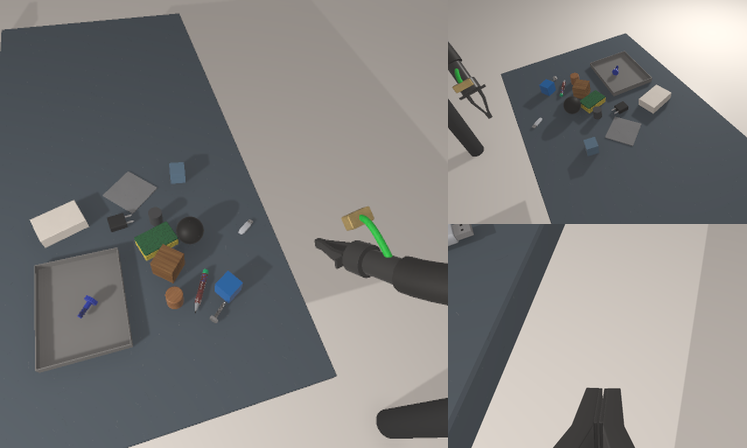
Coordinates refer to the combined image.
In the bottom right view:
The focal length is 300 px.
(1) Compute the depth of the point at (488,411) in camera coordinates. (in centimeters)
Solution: 83.1
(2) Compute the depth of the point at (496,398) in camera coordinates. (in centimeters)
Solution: 84.6
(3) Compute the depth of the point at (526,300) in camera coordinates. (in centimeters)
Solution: 22.5
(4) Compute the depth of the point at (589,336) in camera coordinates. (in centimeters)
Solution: 88.8
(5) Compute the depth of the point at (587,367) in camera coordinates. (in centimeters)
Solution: 84.3
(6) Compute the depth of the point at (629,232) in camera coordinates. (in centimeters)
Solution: 105.3
